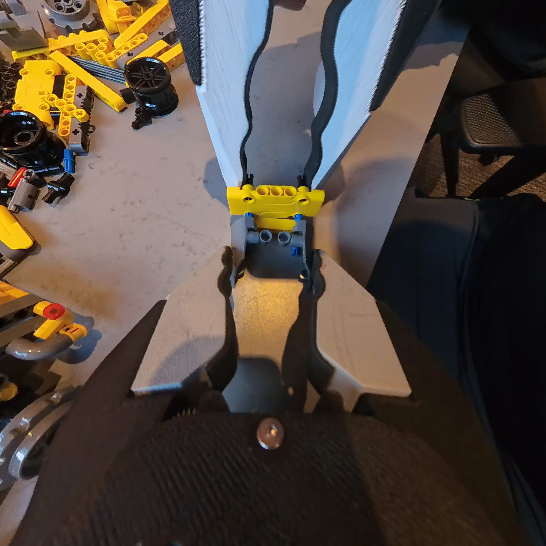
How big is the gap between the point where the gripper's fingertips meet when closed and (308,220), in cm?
3.6

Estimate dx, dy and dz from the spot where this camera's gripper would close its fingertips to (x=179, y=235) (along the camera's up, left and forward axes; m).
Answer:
(0.010, 0.063, 0.002)

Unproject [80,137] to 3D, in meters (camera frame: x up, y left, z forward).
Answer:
(0.093, 0.133, 0.158)

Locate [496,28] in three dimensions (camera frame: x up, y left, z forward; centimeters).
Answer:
(51.5, -47.3, 48.3)

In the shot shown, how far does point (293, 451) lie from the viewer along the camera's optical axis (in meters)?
0.05

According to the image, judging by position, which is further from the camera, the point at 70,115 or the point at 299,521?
the point at 70,115

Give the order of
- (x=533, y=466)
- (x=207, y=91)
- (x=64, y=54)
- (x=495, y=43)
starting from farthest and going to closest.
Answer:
(x=495, y=43) → (x=533, y=466) → (x=64, y=54) → (x=207, y=91)

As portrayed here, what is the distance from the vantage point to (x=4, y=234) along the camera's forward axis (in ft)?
0.45

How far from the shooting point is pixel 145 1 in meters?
0.20

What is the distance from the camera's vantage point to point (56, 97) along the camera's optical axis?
0.525ft

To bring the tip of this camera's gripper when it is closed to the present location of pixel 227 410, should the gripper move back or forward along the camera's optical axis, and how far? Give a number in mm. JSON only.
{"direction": "back", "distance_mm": 95}

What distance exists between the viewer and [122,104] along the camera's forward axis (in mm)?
171

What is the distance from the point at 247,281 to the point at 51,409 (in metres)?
0.11

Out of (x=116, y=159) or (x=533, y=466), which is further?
(x=533, y=466)

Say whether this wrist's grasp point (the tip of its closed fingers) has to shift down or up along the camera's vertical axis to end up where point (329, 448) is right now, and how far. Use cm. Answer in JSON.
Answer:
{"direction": "down", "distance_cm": 5.1}

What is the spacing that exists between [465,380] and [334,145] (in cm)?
26.9

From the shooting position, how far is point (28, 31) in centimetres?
16.1

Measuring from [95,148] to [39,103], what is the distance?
0.05m

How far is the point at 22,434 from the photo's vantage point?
0.298ft

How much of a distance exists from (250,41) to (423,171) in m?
1.16

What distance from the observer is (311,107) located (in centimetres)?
18.8

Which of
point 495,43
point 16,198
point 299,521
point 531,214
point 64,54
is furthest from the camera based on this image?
point 495,43

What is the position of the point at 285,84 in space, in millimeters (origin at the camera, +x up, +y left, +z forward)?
(158, -11, 191)

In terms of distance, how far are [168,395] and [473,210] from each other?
381 millimetres

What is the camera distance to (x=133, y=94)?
17.3 centimetres

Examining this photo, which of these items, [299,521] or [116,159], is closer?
[299,521]

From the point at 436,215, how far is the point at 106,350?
1.200 ft
